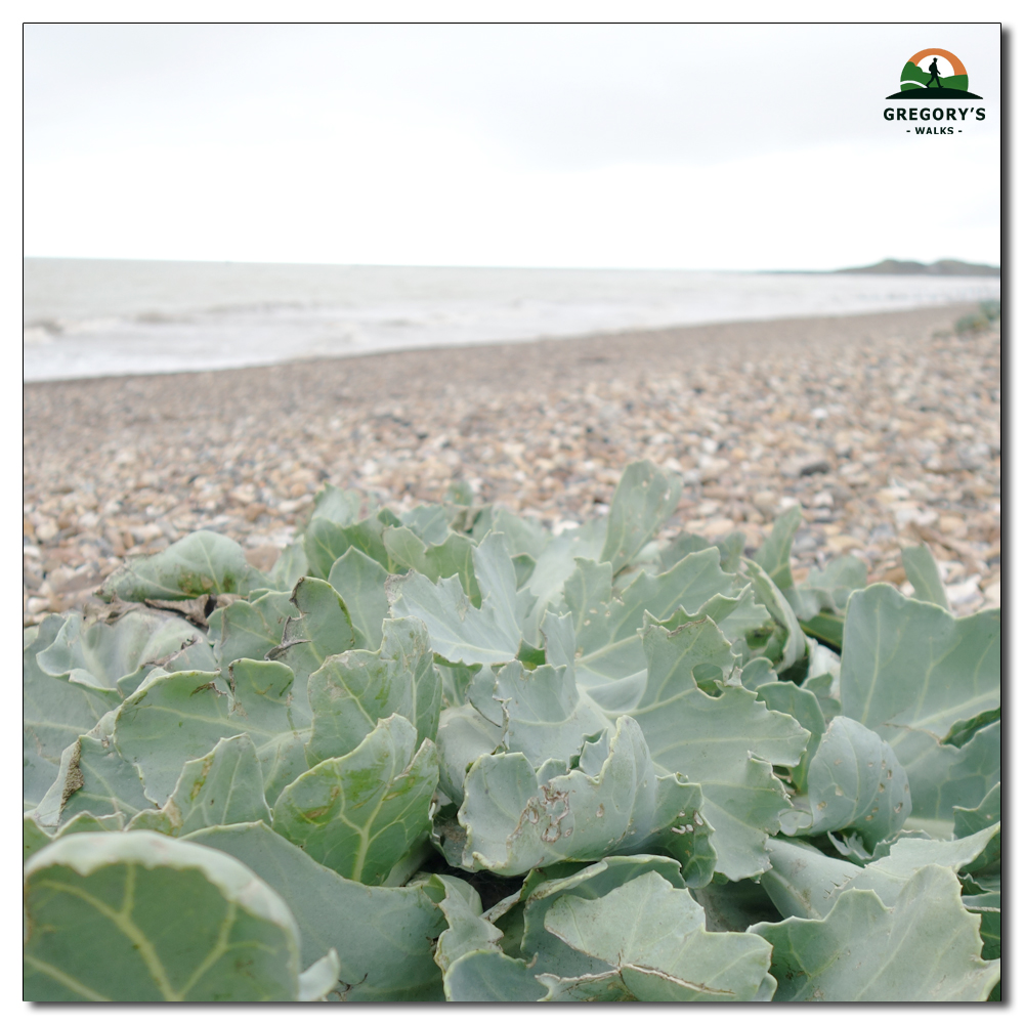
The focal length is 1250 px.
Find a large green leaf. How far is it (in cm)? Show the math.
Location: (153, 925)
Edge pixels: (26, 906), (298, 945)
Span in the image = sqrt((298 - 26)**2 + (945 - 906)**2) = 275 px
Real span ~ 14.0 cm
Distance from the camera = focal length * real span / span in the image = 1250 * 14.0 / 275 = 63.6 cm
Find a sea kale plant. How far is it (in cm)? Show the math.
Location: (511, 770)
Edge pixels: (31, 770), (998, 770)
Span in the image = 998 - 31 = 967 px
Real span ~ 65.0 cm
Distance from the camera = focal length * real span / span in the image = 1250 * 65.0 / 967 = 84.0 cm
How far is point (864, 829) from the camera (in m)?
0.92
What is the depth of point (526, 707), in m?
0.83
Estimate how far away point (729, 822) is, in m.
0.84
